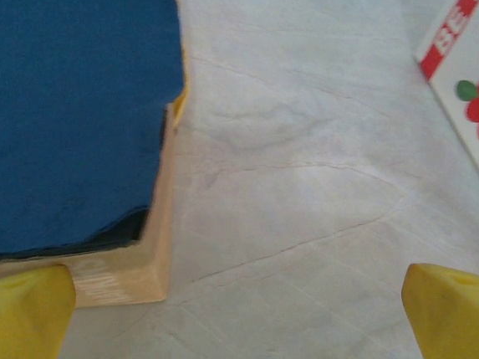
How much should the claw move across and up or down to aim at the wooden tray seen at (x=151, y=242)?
Needs 2.5 centimetres left and 0.9 centimetres up to point at the wooden tray seen at (x=151, y=242).
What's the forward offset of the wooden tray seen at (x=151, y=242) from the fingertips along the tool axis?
0.7 centimetres ahead.
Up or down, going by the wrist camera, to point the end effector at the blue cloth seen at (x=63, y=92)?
Go up.
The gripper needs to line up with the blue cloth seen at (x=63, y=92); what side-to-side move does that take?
I'd say 7.6 centimetres left.
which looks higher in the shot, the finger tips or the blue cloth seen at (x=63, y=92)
In the shot, the blue cloth seen at (x=63, y=92) appears higher than the finger tips.
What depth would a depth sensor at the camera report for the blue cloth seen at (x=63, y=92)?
It's 14.5 centimetres away.
